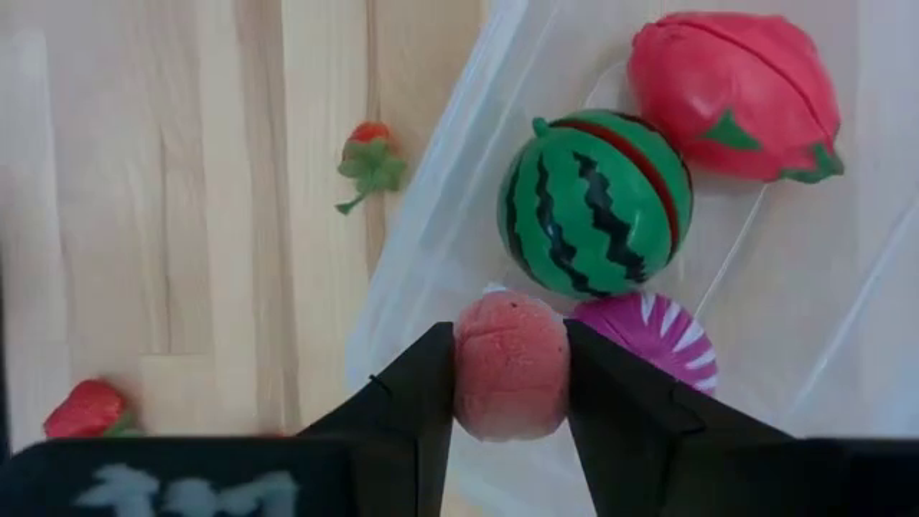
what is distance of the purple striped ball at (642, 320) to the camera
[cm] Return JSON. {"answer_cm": 15.1}
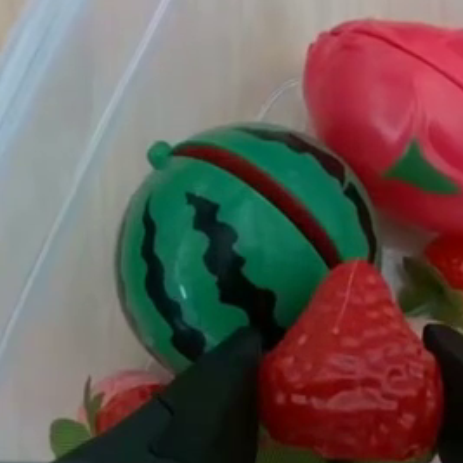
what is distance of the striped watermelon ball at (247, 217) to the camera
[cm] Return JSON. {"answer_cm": 10.6}
